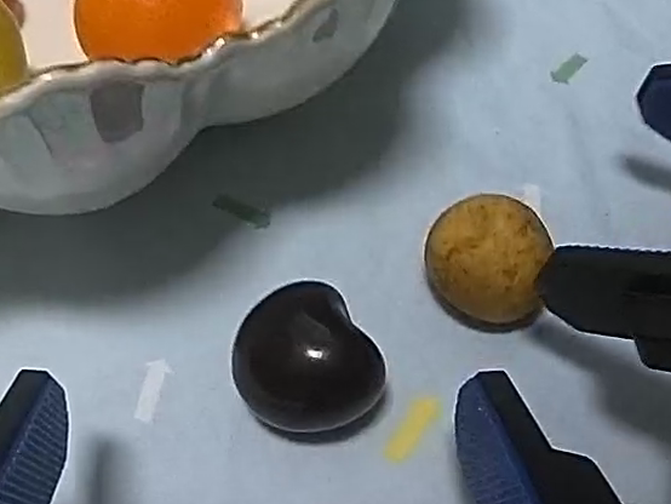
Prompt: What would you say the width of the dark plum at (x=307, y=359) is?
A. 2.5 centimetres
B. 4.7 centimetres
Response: A

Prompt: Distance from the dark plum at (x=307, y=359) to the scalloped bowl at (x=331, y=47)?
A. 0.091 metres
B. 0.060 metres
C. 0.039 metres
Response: B

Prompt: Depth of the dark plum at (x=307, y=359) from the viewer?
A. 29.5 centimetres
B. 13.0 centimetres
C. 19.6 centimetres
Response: B

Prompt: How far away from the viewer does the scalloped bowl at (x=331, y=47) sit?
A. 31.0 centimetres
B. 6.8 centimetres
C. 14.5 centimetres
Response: C

